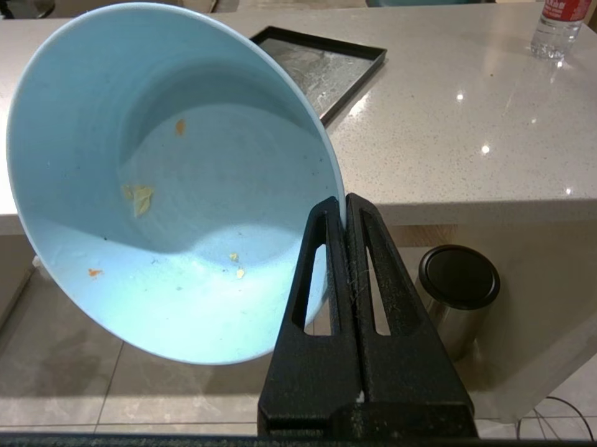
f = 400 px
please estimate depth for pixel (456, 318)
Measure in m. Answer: Approximately 0.993 m.
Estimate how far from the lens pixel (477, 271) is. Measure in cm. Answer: Approximately 102.9 cm.
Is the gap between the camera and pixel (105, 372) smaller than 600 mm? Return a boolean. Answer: False
